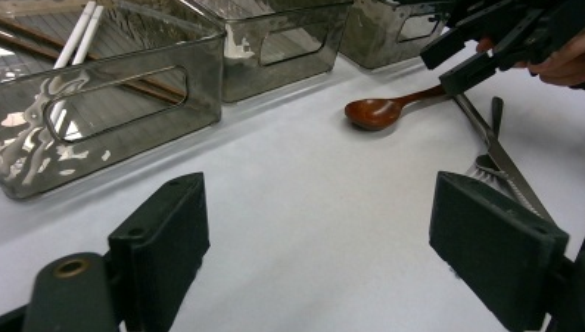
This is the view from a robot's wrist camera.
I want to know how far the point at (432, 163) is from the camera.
28.4 cm
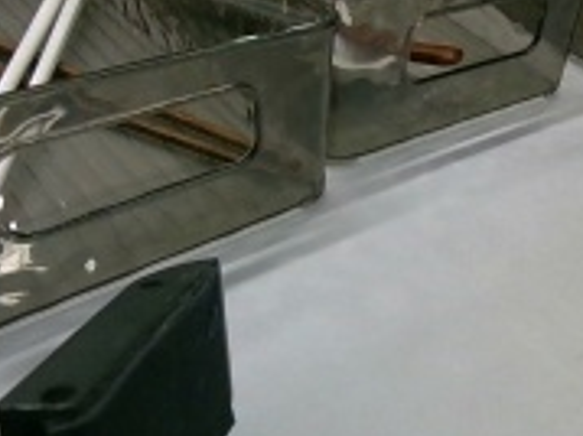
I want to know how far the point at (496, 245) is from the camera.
26.9 cm
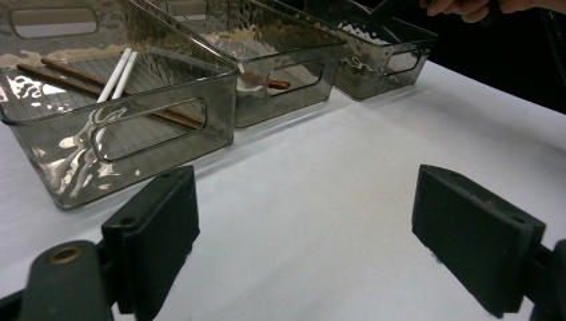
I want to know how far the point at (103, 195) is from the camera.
21.3 cm
